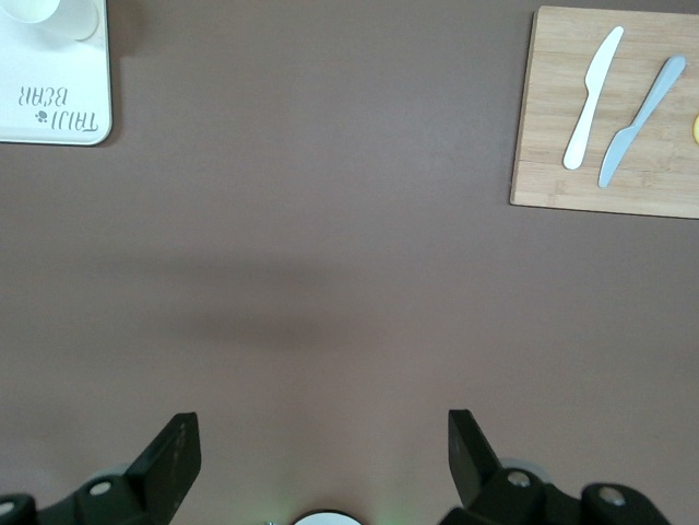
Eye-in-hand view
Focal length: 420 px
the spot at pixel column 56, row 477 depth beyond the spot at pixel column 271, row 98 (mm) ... 106
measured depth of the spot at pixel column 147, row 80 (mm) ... 549
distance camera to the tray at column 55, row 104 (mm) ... 553
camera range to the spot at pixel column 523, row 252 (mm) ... 572
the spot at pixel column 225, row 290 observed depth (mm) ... 594
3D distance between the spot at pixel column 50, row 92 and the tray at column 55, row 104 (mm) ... 16
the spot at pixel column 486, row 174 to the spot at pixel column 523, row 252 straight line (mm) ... 117
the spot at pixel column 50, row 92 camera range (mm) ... 551
